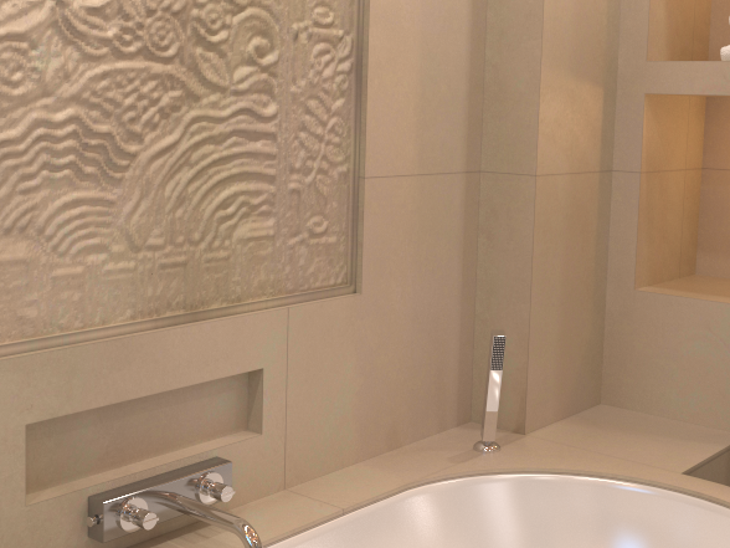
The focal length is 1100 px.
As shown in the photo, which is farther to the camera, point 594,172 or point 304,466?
point 594,172

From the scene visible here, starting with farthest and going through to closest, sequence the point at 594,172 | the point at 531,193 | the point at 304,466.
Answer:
the point at 594,172 → the point at 531,193 → the point at 304,466

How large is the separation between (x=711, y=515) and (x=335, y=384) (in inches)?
30.9

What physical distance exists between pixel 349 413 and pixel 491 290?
50 cm

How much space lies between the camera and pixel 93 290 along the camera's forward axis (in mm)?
1792

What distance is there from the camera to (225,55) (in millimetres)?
1946

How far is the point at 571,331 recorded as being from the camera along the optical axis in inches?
106

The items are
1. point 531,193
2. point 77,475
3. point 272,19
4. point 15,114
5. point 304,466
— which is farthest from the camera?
point 531,193

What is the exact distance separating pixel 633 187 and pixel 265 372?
3.73 feet

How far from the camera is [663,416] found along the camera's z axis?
2.74 m

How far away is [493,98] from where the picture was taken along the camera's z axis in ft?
8.27

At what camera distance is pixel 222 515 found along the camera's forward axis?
70.9 inches

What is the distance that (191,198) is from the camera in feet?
6.33

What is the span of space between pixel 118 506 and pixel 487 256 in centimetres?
111

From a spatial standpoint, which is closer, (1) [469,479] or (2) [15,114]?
(2) [15,114]

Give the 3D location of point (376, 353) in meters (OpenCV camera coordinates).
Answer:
(0.03, 0.17, 2.34)

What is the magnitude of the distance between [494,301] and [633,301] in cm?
41

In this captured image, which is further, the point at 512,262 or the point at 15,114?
the point at 512,262

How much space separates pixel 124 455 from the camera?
190 cm

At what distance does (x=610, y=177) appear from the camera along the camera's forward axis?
2745 millimetres

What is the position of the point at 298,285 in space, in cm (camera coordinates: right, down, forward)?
(-13, 2, 217)

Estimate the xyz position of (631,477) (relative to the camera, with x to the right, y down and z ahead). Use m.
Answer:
(0.55, 0.42, 2.30)

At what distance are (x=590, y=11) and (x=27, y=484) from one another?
64.6 inches
